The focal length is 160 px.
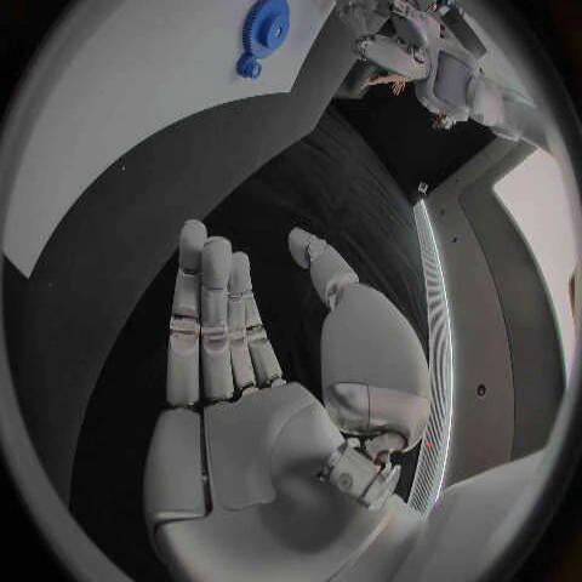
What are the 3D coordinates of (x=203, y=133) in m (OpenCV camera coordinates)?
(-0.097, -0.146, 0.144)

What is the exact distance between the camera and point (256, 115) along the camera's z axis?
210 mm

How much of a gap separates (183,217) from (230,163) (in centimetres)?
11.6

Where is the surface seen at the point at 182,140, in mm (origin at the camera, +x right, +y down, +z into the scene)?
(-108, -125, 123)

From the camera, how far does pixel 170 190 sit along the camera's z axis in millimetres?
156

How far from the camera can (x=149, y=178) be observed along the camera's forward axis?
0.114 metres

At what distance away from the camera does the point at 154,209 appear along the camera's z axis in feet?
0.481

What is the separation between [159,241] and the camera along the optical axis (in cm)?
19.3

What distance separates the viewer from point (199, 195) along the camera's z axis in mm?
229

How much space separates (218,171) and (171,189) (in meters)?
0.103

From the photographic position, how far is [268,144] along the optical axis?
0.347m

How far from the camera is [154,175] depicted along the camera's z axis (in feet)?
0.386

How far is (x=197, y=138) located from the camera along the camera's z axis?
0.461 feet

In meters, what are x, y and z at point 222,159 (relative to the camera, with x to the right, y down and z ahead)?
(-0.102, -0.169, 0.220)
